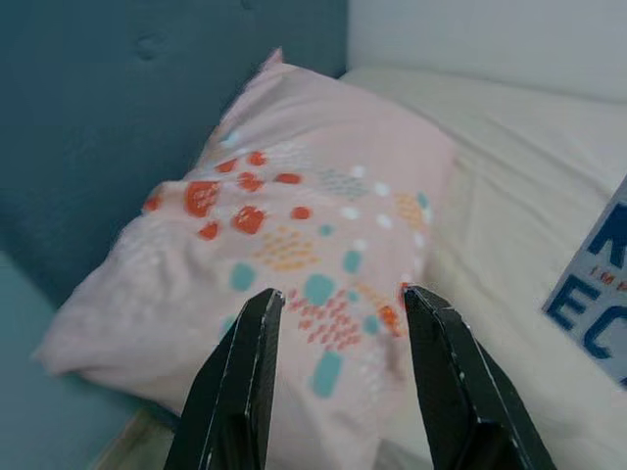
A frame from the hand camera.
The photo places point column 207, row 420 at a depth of 0.067 m.
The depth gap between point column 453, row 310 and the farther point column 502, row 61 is 0.756 m.
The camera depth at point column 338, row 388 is 0.336 m.
